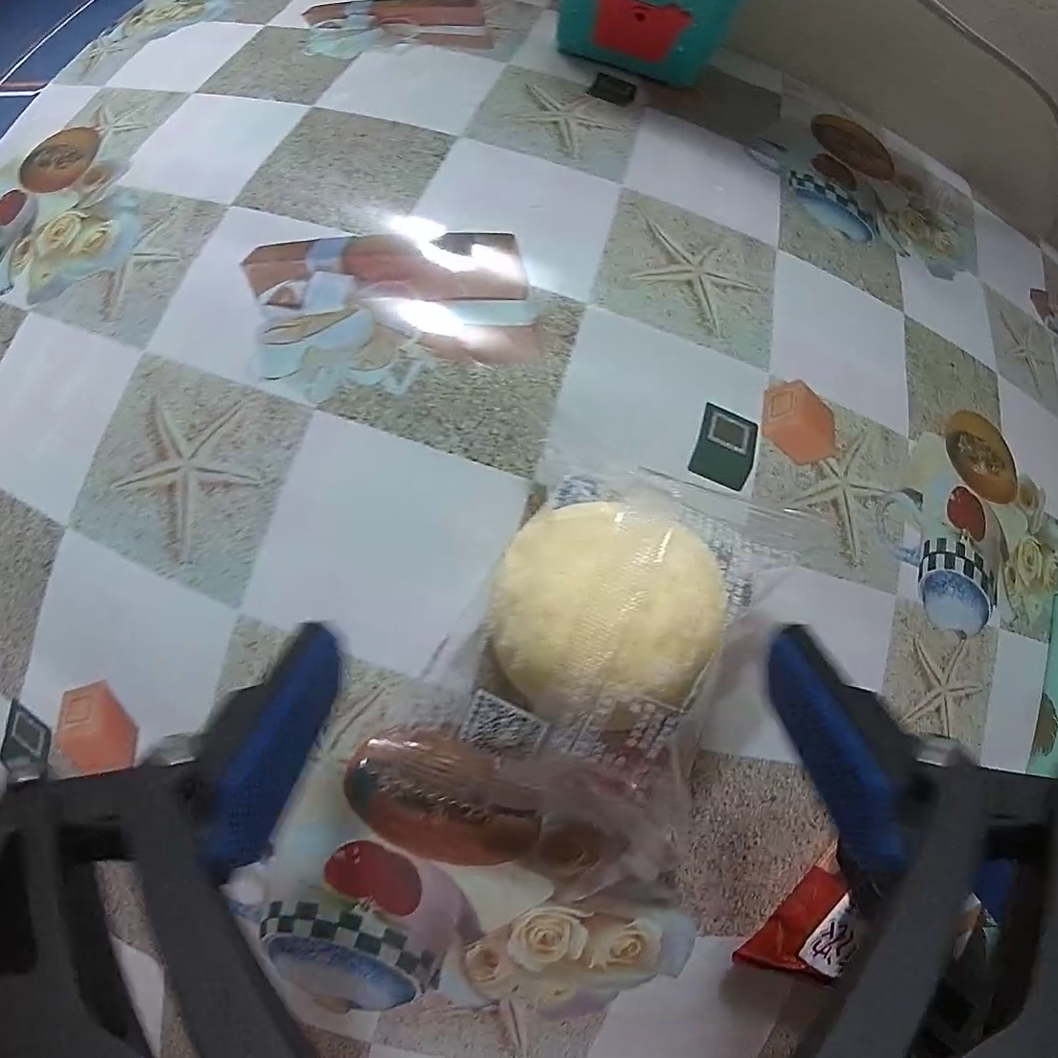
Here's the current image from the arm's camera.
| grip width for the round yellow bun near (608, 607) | 0.055 m |
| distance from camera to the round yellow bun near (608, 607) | 0.121 m |
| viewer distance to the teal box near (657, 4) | 0.191 m |
